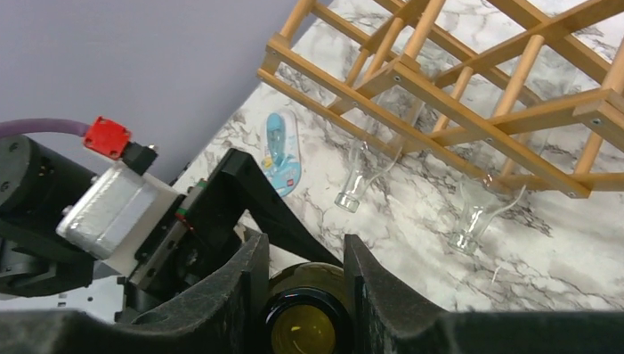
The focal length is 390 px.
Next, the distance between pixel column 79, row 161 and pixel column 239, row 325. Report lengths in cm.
71.4

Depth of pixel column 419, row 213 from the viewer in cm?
51.6

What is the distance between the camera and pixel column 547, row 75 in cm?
49.5

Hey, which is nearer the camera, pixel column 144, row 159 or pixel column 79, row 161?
pixel column 144, row 159

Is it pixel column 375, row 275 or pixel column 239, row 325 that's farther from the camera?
pixel column 375, row 275

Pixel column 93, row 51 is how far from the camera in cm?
59.6

